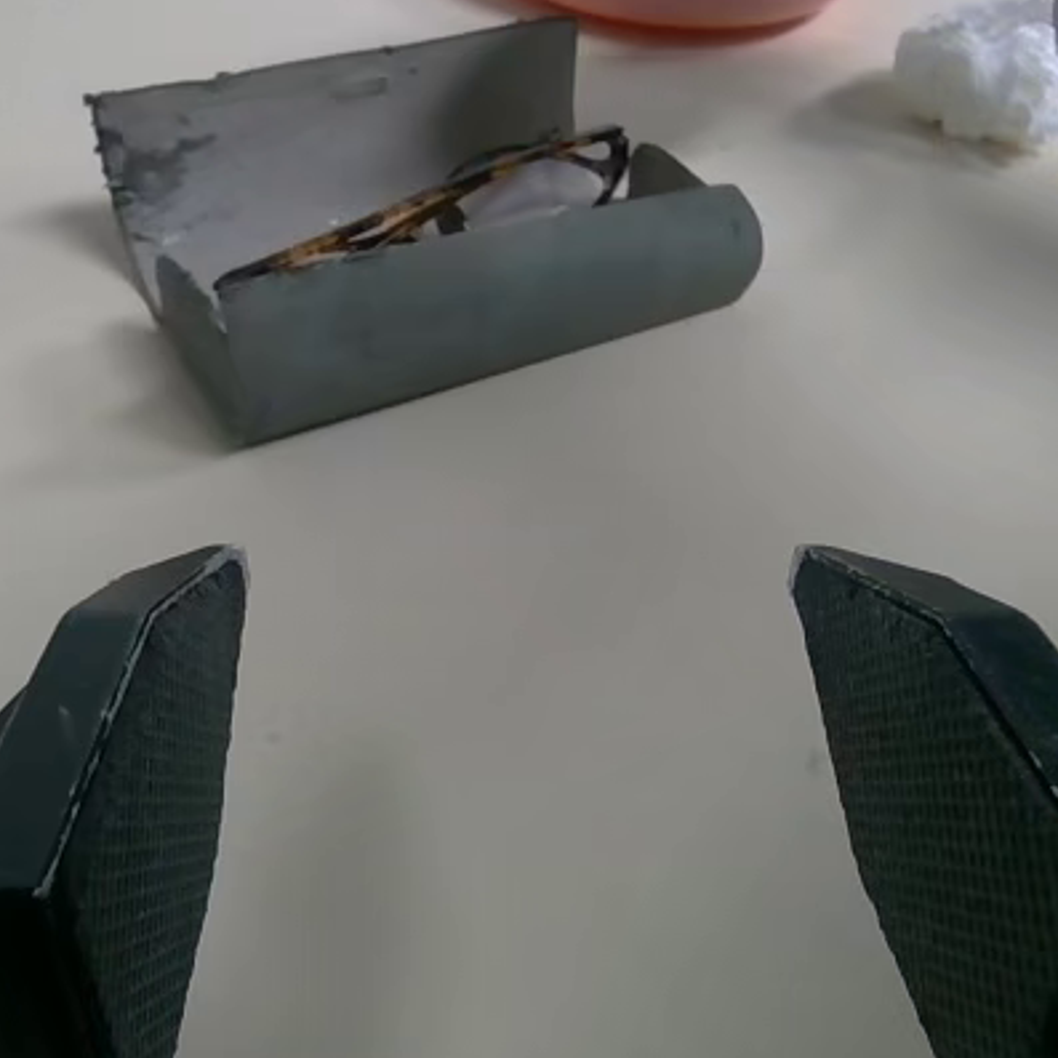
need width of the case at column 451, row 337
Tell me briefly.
The true width of the case at column 451, row 337 is 6.2 in.
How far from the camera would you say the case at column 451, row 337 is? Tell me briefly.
Measured from the camera, the case at column 451, row 337 is 10.3 in away.
